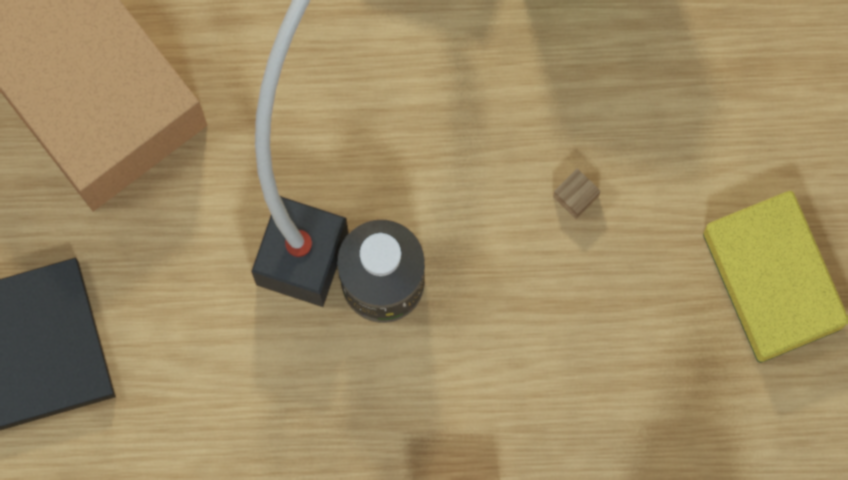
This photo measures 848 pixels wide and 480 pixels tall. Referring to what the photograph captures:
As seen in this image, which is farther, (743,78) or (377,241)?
(743,78)

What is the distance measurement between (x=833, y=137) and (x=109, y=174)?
1.892 ft

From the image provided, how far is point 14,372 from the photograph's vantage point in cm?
239.9

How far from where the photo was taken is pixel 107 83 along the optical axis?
7.763 feet

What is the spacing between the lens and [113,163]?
235.6cm

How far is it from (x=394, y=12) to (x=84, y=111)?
0.27m

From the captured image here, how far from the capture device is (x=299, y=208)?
236.6 cm

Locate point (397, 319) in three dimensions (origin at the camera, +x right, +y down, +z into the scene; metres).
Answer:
(-0.021, 0.063, 2.422)

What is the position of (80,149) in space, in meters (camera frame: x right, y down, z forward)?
(-0.264, -0.070, 2.357)

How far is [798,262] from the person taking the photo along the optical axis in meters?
2.40

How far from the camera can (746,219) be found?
240.1cm

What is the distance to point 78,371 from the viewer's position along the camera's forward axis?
239.9cm

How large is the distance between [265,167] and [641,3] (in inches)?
14.75

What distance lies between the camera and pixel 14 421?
7.850 feet

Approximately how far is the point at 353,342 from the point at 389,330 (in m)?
0.03
